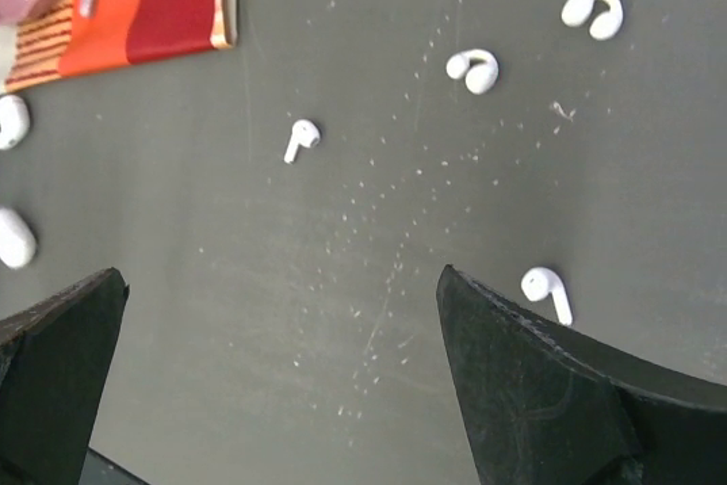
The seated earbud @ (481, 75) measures 2.0 centimeters across.
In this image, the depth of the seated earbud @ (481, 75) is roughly 29.2 centimeters.
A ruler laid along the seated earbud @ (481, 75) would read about 2.8 centimeters.
